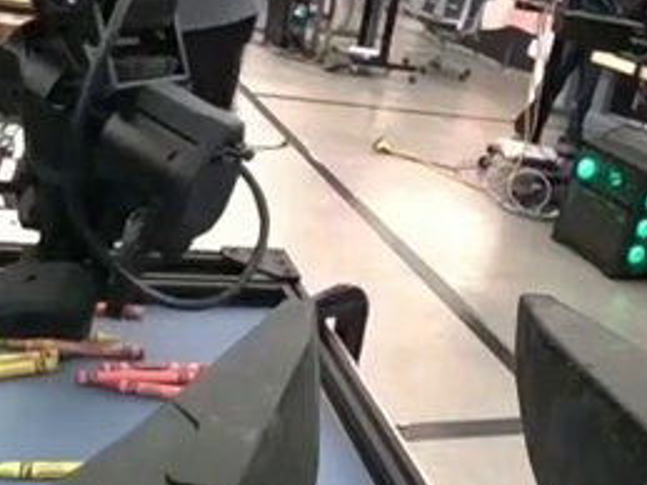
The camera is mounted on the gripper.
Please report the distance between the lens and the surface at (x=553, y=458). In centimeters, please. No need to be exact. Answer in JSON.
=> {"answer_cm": 9}
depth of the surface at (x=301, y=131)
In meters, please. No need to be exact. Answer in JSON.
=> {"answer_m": 4.58}
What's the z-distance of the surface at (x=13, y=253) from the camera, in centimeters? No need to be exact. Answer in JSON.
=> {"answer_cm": 67}
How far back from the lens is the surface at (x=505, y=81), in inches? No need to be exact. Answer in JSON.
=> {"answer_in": 232}
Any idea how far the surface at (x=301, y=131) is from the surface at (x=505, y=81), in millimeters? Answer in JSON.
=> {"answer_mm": 2059}
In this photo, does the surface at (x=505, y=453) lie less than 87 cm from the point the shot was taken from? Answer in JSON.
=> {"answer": false}
